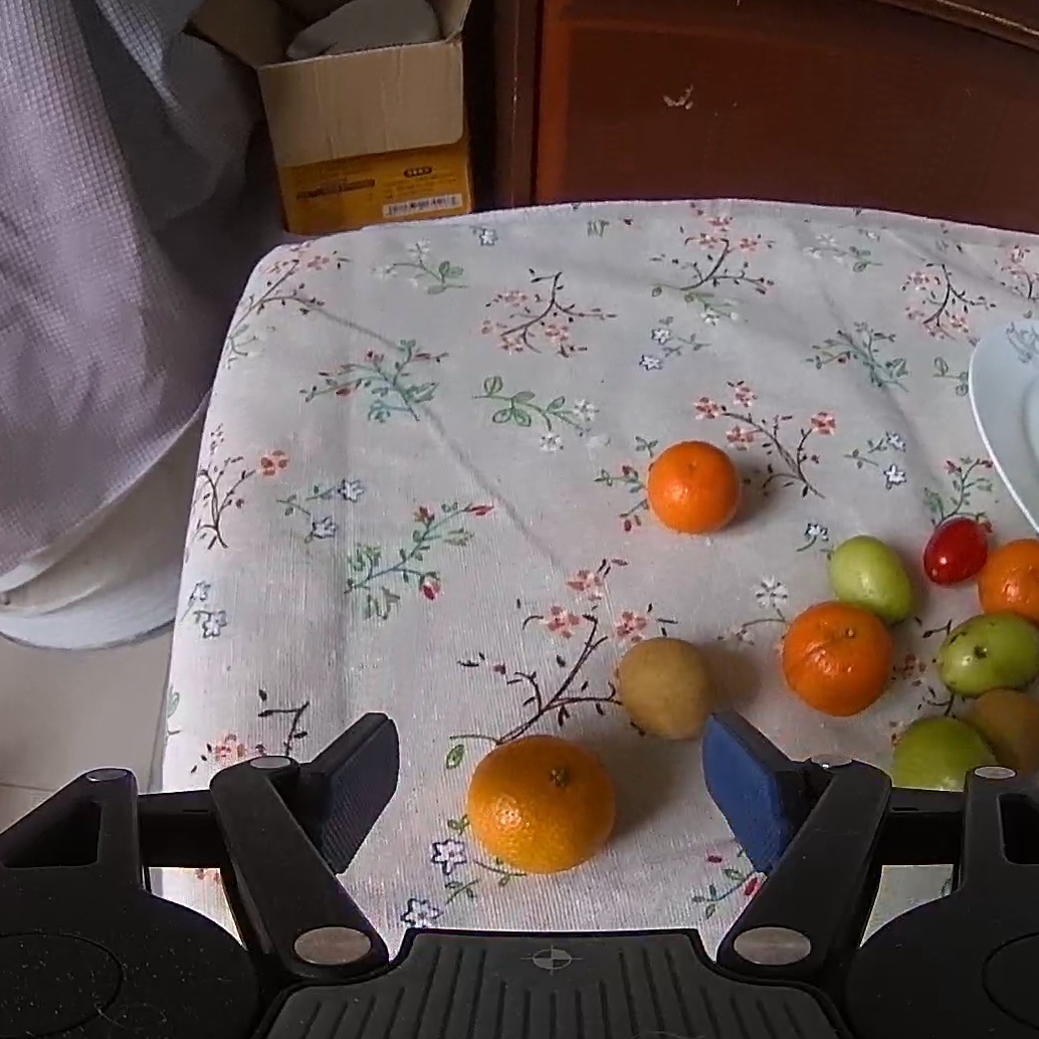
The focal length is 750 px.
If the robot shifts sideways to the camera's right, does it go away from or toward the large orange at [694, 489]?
Toward
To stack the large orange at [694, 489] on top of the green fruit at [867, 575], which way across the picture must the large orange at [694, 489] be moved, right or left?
Right
